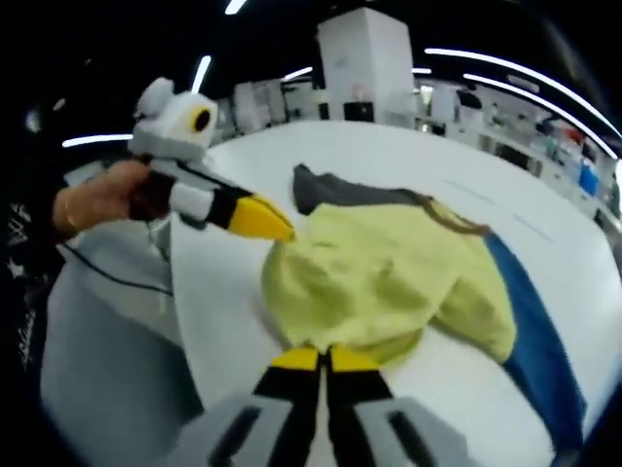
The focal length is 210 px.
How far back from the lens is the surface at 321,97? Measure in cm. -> 265.1
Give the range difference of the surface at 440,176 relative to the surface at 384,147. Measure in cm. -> -19.2
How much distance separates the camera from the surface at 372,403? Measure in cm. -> 5.7
